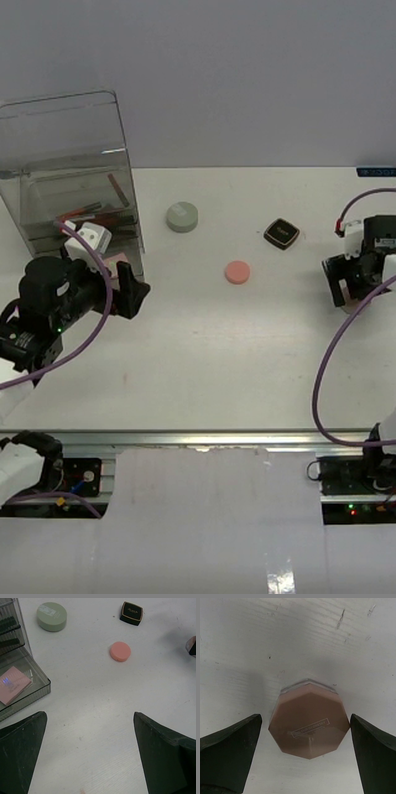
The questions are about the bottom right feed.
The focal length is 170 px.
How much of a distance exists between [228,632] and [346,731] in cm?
12.3

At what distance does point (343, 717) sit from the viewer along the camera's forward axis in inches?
5.27

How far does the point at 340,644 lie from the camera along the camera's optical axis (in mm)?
138

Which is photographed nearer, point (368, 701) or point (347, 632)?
point (347, 632)

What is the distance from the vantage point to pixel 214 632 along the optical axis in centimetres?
13.4

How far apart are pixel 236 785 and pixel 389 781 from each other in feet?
0.285

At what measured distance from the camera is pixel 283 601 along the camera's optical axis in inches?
4.96

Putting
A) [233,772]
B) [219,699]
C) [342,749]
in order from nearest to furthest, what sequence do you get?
[233,772], [219,699], [342,749]

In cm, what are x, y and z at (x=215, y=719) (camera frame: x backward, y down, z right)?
(-16.4, 2.2, -7.7)

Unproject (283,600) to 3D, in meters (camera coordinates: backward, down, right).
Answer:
(-0.126, -0.070, -0.011)

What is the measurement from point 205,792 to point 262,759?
0.110 metres

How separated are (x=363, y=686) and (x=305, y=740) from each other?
0.073 m

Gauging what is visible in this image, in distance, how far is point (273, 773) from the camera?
194 millimetres

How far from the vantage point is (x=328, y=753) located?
18.5 cm

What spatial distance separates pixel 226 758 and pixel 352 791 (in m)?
0.187

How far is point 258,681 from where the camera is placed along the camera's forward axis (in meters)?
0.150

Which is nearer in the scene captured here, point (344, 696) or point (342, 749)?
point (344, 696)

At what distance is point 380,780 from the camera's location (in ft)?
0.263

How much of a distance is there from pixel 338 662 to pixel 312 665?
2.3 cm

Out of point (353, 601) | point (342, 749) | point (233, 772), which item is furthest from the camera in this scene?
point (342, 749)

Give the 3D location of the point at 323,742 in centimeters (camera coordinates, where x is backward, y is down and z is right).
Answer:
(-14.2, 4.0, 2.2)

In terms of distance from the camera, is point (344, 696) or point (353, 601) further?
point (344, 696)

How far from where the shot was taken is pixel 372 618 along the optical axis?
0.428ft
